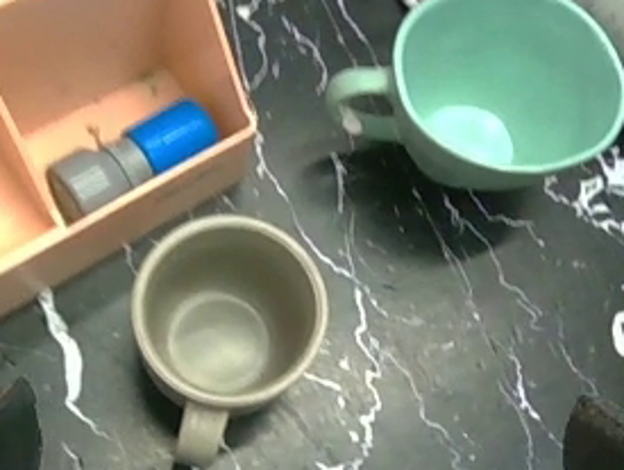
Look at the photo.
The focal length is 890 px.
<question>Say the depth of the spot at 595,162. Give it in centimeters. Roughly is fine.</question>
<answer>It's 41 centimeters away.</answer>
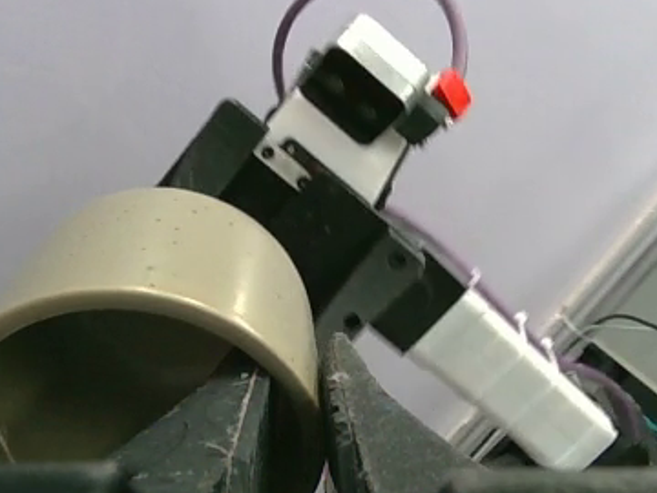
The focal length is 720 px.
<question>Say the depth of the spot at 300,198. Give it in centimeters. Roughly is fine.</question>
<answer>It's 31 centimeters away.</answer>
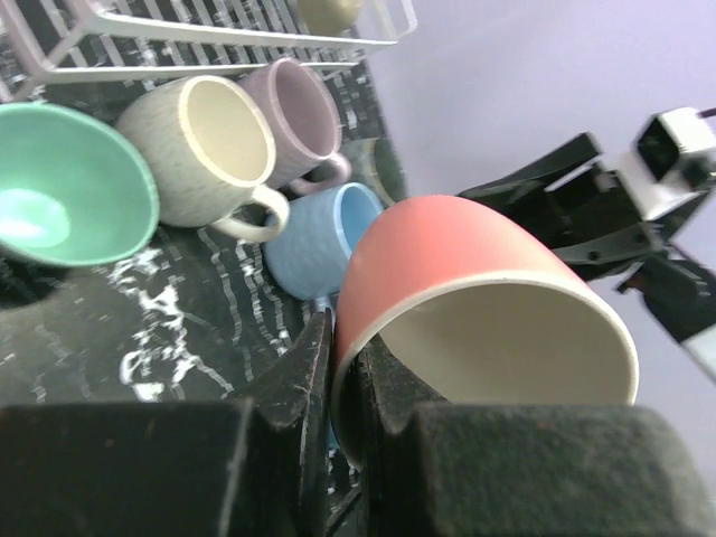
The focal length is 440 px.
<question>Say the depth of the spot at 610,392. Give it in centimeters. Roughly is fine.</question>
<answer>It's 12 centimeters away.</answer>
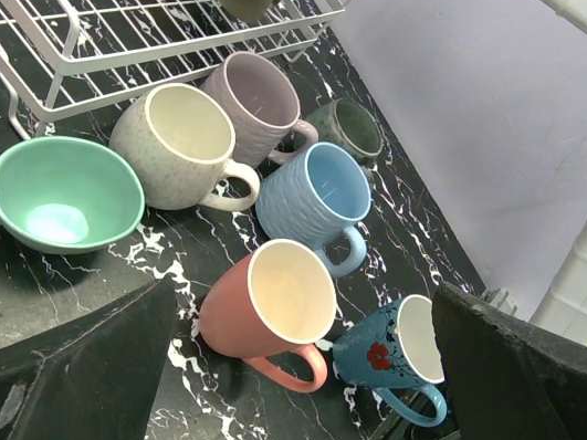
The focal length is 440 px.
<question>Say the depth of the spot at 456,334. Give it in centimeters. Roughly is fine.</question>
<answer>It's 12 centimeters away.</answer>
